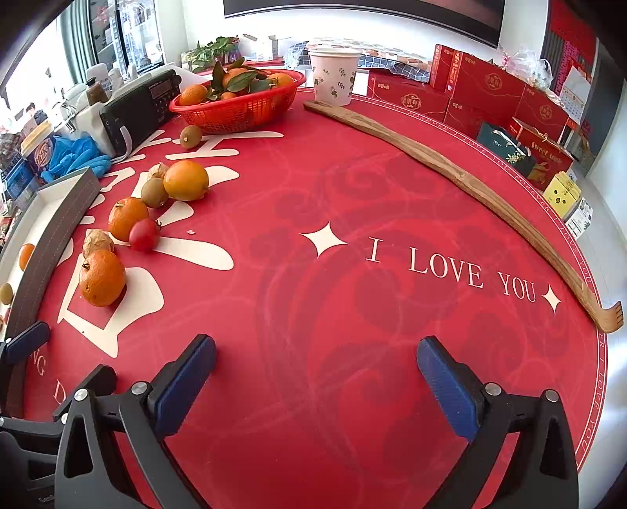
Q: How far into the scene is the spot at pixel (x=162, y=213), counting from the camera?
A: 16.4 centimeters
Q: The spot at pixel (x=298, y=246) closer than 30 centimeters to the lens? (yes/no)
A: yes
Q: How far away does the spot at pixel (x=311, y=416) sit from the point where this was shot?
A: 9.5 centimeters
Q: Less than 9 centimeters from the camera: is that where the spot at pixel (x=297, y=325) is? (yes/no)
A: no
